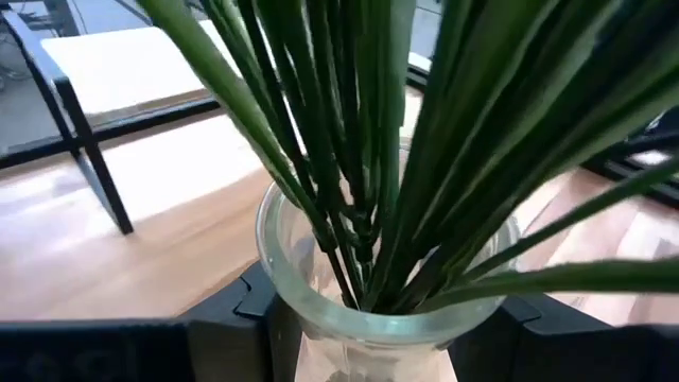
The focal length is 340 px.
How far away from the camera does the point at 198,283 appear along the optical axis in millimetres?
337

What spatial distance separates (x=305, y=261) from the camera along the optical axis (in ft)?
0.304

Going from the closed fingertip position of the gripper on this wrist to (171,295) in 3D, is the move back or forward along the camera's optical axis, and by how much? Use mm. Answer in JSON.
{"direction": "forward", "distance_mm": 214}

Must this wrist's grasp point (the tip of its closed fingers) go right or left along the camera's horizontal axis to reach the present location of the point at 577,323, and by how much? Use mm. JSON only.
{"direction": "right", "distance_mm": 30}

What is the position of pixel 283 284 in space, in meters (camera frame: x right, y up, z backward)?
(-0.011, -0.018, -0.068)

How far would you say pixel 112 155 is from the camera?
47.6 centimetres

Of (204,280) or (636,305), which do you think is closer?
(204,280)

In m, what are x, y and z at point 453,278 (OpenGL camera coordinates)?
(0.023, -0.018, -0.072)

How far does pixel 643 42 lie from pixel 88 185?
0.523 meters

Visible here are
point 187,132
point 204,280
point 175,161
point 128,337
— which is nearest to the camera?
point 128,337

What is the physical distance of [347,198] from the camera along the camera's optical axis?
0.075 metres

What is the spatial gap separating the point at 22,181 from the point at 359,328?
532mm

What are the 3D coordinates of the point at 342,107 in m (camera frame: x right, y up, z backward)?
(0.000, 0.016, -0.064)

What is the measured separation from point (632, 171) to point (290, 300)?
2.231ft

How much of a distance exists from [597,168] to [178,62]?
0.643 metres

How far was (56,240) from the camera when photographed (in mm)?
357

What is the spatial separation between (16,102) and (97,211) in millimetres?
2430

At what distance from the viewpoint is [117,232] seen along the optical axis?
37.3 centimetres

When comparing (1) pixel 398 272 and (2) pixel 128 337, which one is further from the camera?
(1) pixel 398 272

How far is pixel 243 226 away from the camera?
402 millimetres

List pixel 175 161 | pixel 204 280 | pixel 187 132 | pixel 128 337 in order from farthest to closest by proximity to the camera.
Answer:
pixel 187 132 → pixel 175 161 → pixel 204 280 → pixel 128 337

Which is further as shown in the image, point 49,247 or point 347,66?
point 49,247

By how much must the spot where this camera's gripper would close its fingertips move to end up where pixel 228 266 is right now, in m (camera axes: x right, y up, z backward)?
(-0.128, -0.057, -0.247)

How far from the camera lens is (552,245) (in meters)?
0.430

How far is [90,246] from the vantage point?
0.356m

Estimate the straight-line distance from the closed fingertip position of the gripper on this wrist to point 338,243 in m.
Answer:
0.032
